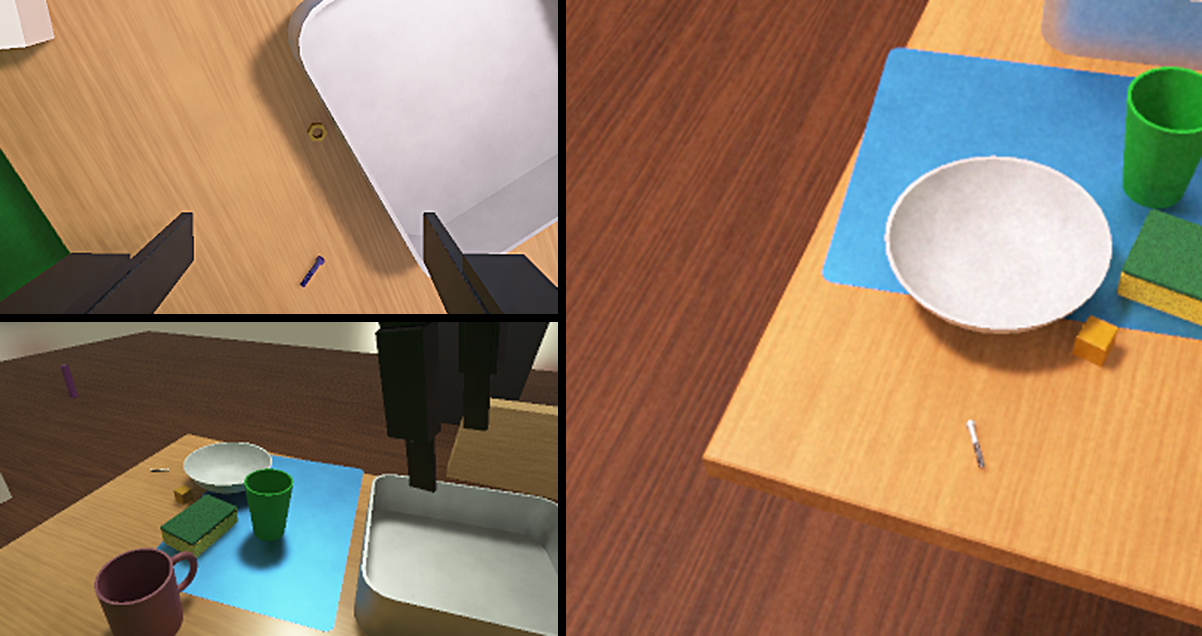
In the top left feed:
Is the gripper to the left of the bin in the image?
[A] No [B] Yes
B
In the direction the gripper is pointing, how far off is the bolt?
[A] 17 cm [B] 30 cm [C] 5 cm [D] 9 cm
B
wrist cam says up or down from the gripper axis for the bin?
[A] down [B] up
B
